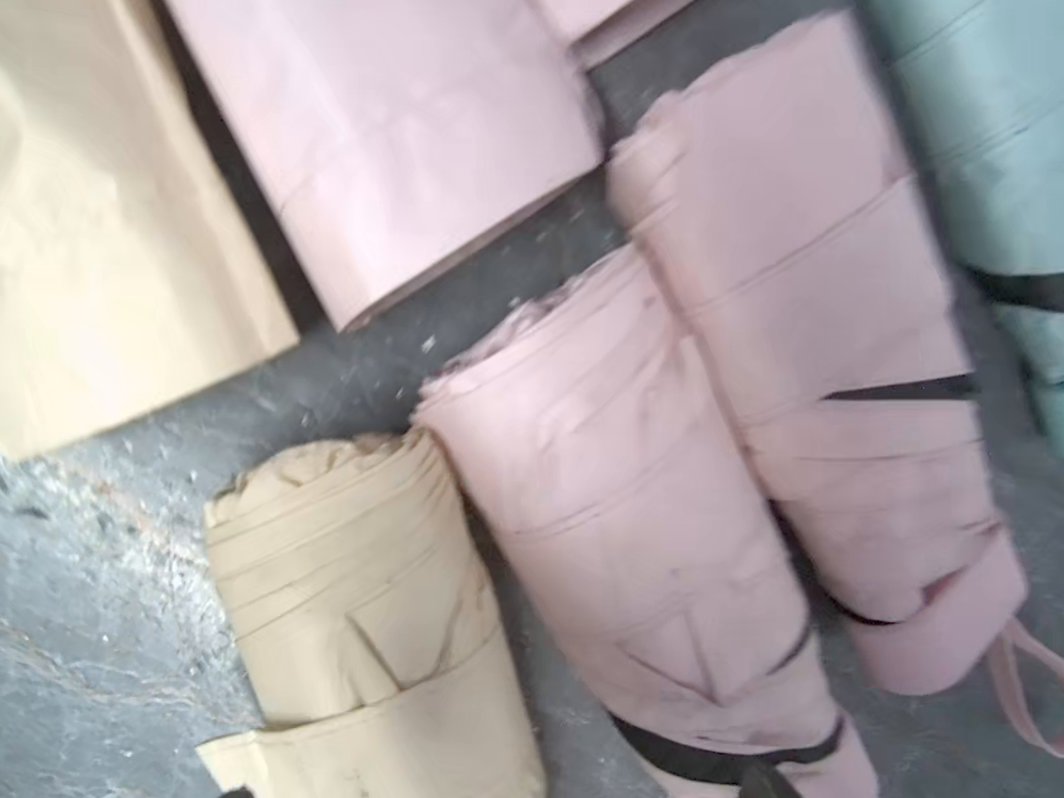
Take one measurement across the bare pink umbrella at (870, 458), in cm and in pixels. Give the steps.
Real span ≈ 15.8 cm
Opposite edges: (714, 68), (959, 680)
Span in pixels = √((959 - 714)² + (680 - 68)²) = 659 px
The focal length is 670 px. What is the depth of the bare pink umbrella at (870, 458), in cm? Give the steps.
Depth = focal length × real span / span in pixels = 670 × 15.8 / 659 = 16.1 cm
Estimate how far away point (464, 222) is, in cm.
13.5
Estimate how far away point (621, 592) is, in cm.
14.7
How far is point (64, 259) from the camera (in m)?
0.13
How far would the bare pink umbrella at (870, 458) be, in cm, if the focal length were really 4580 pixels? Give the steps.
Depth = focal length × real span / span in pixels = 4580 × 15.8 / 659 = 109.8 cm
